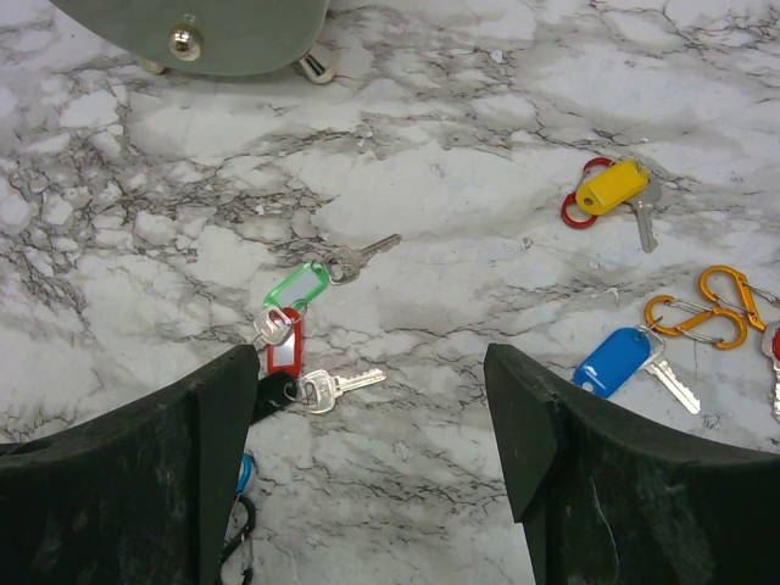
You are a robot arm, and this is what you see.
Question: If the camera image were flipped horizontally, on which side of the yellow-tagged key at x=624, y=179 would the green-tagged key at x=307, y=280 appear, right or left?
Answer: Right

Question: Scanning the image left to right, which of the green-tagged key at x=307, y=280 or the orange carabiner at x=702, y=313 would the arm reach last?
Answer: The orange carabiner

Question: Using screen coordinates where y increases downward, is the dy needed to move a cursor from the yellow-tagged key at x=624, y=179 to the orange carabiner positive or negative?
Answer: Positive

